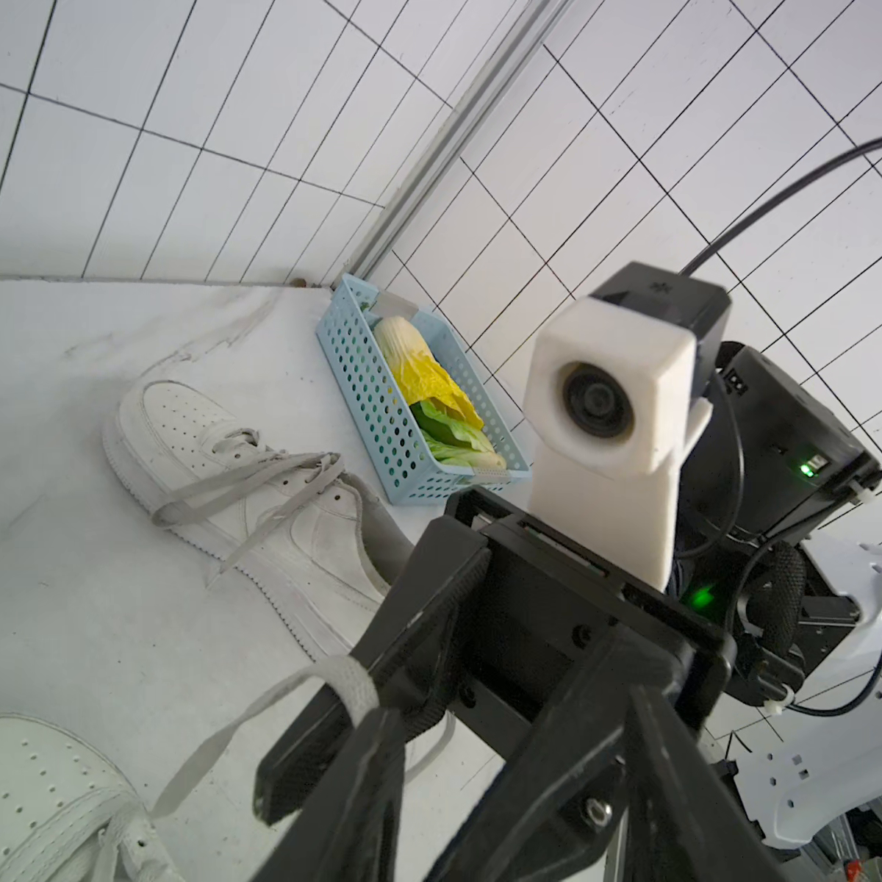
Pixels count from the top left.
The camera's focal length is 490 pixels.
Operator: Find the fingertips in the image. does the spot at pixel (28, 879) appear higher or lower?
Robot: lower
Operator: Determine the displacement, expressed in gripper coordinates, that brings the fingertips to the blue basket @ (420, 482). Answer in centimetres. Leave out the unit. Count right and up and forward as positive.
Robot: (-6.8, -18.1, 38.3)
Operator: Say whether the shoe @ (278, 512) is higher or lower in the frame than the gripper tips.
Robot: higher
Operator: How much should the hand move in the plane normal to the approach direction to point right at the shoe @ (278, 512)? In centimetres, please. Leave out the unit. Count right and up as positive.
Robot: (-14.0, -10.2)
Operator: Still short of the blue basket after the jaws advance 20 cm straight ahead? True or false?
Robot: true
